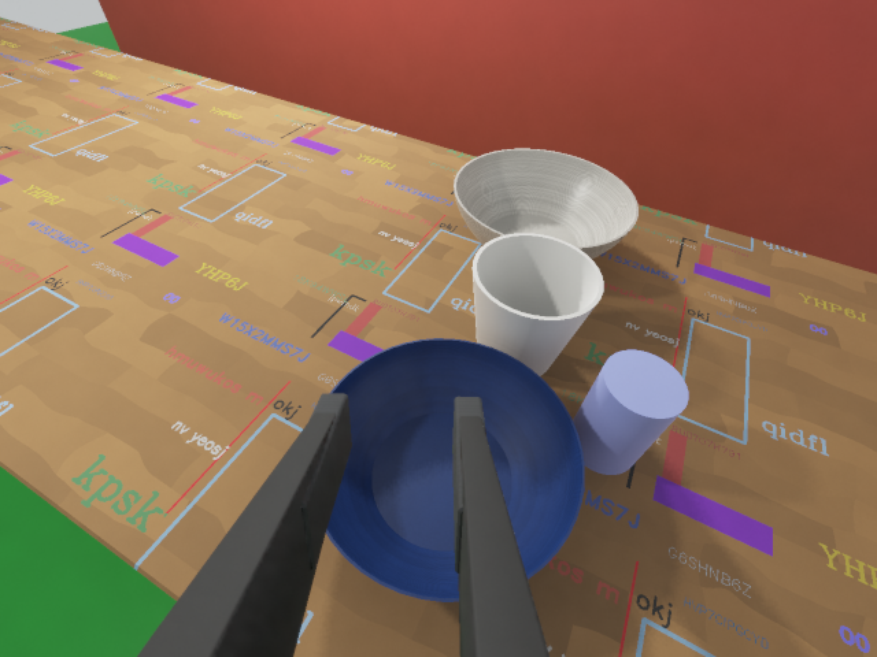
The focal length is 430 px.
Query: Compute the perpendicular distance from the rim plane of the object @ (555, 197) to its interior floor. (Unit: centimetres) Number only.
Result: 6
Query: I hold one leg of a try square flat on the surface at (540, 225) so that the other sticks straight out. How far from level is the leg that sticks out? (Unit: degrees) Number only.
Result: 90
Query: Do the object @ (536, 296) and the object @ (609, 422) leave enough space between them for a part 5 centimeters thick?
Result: No
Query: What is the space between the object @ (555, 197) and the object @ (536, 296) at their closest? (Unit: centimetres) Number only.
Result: 2
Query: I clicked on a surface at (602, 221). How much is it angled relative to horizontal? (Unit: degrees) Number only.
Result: 54
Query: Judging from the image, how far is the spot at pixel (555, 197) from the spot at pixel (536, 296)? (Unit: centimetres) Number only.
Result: 18
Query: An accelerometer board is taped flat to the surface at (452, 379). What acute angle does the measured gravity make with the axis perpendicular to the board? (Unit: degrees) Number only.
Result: 52
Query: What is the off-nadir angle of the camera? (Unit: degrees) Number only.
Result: 42
